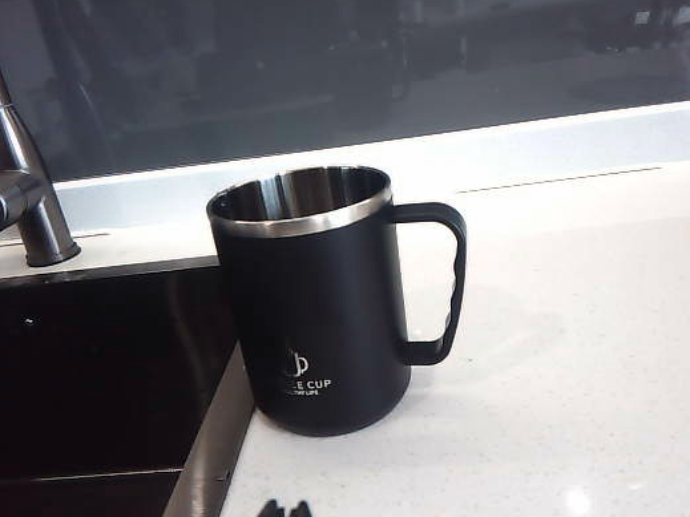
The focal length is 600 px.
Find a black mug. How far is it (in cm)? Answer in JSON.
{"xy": [305, 237], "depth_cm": 23.7}
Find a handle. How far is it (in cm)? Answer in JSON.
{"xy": [420, 352], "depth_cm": 29.2}
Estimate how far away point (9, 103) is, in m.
0.533
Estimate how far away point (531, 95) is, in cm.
58.0
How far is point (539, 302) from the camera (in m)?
0.378
